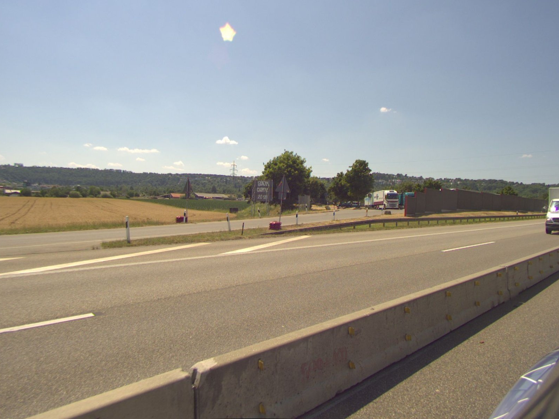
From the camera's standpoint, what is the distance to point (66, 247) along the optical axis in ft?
39.1

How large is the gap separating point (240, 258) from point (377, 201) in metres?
74.0

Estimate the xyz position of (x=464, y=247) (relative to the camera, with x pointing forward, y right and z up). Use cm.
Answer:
(1386, 707, -139)

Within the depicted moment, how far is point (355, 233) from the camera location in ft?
66.7

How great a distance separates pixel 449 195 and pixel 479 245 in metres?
43.1

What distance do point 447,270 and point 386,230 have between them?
15543 mm

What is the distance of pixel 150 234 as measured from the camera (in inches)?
676

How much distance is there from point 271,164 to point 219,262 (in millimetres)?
46524

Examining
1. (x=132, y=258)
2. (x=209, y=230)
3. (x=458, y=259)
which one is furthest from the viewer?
(x=209, y=230)

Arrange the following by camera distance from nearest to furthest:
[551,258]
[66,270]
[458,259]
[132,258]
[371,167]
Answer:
1. [66,270]
2. [551,258]
3. [132,258]
4. [458,259]
5. [371,167]

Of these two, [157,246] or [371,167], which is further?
[371,167]

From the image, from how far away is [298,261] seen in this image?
31.8 ft

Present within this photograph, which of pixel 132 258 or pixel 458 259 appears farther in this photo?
pixel 458 259

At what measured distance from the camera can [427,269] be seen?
8897 mm

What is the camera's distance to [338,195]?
78.0 metres

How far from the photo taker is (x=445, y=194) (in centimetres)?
5245

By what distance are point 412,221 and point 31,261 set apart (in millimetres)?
32868

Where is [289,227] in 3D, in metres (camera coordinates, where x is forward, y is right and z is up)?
(23.91, 0.67, -1.18)

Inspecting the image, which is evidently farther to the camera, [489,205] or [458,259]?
[489,205]

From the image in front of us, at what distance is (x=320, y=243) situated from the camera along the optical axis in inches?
568

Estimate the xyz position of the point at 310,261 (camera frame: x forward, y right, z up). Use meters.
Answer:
(9.67, 0.83, -1.38)

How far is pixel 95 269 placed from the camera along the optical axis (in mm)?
7995

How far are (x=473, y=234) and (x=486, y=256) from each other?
1078 cm
